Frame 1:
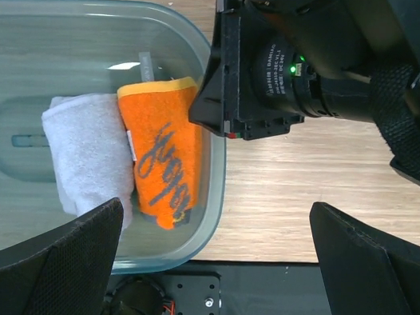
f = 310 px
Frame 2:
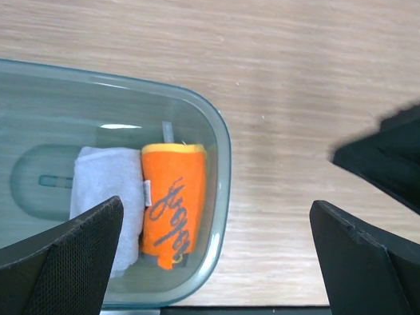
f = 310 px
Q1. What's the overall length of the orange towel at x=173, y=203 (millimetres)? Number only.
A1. 146

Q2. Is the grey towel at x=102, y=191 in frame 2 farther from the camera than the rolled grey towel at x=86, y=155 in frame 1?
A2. Yep.

